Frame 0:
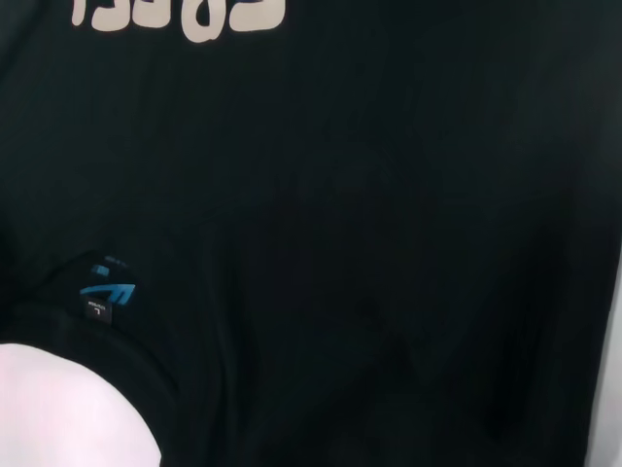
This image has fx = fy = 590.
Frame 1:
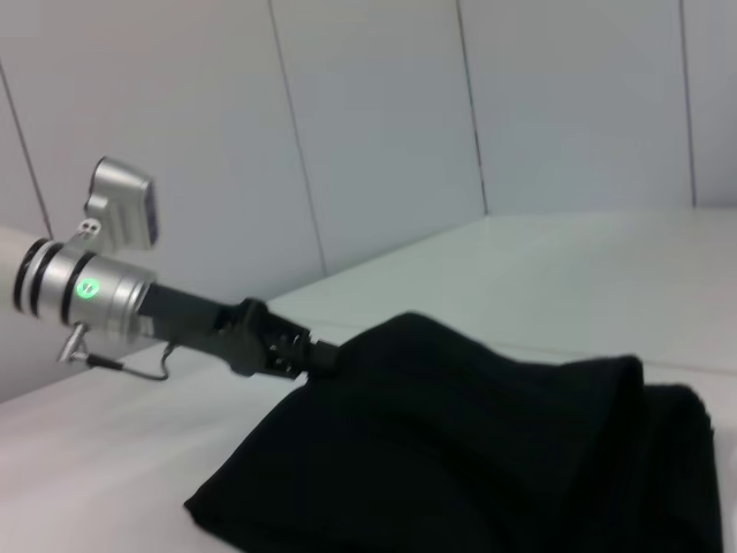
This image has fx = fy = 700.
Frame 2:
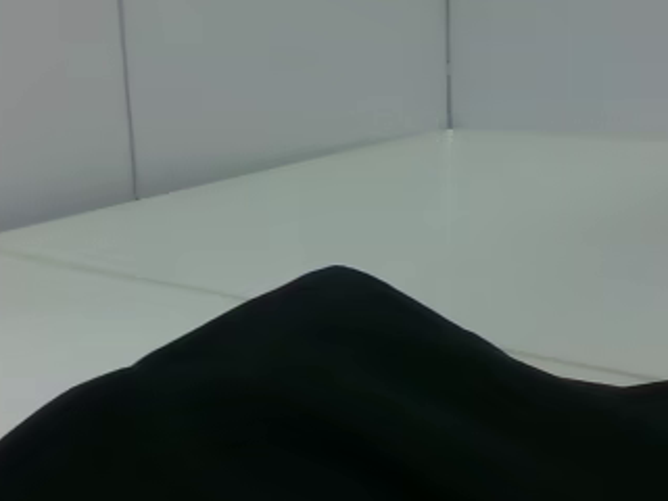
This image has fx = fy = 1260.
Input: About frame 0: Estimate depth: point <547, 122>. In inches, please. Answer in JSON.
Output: {"answer_in": 8.0}
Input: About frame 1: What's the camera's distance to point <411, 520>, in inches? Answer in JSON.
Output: {"answer_in": 15.8}
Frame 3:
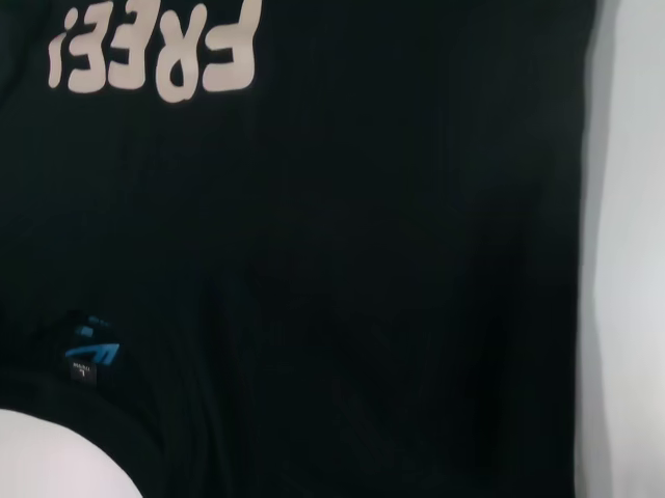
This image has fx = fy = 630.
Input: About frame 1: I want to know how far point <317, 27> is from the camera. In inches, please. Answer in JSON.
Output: {"answer_in": 44.3}
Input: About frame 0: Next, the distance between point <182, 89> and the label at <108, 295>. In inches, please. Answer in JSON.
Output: {"answer_in": 4.7}
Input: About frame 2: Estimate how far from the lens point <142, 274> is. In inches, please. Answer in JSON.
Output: {"answer_in": 31.4}
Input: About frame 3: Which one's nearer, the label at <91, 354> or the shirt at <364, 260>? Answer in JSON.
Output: {"answer": "shirt"}
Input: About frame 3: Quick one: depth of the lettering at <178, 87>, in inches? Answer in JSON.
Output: {"answer_in": 13.0}
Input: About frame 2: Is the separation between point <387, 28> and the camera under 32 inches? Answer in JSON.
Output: {"answer": false}
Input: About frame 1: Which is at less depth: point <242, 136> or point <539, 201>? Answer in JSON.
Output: {"answer": "point <242, 136>"}
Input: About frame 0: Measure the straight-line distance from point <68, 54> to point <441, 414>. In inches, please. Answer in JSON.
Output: {"answer_in": 12.3}
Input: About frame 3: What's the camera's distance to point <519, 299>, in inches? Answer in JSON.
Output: {"answer_in": 8.7}
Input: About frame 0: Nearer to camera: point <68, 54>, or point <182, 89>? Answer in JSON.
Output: {"answer": "point <182, 89>"}
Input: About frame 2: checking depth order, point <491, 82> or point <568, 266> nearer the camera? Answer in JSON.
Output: {"answer": "point <568, 266>"}
